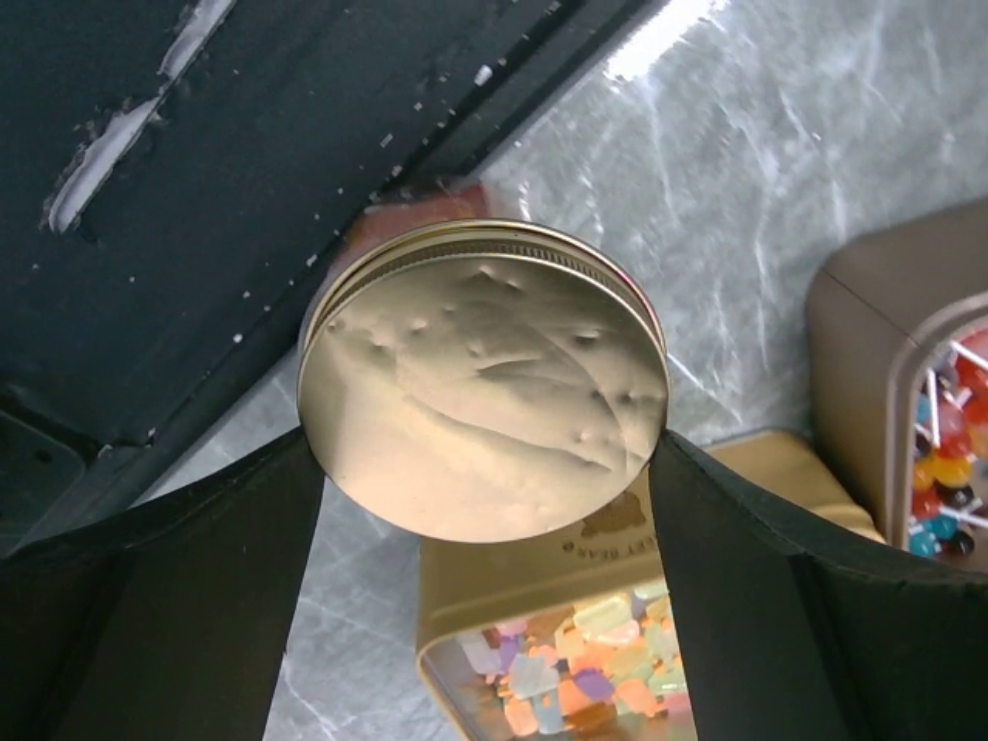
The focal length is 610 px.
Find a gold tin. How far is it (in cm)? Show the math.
Pixel: (485, 377)
Edge pixels: (300, 380), (667, 380)
Apparent size = 667 − 300 = 367 px
True size ≈ 7.6 cm
Depth = focal length × true size / apparent size = 610 × 7.6 / 367 = 12.6 cm
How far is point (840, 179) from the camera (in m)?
0.201
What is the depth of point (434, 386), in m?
0.125
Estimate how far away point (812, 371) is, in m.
0.239
